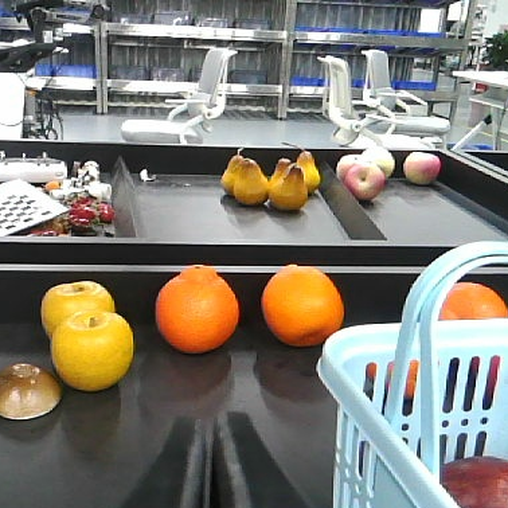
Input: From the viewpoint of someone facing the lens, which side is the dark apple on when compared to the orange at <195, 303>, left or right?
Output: left
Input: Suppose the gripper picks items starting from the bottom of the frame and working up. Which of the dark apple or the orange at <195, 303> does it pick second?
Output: the orange
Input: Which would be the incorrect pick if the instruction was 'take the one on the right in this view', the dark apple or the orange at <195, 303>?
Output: the orange
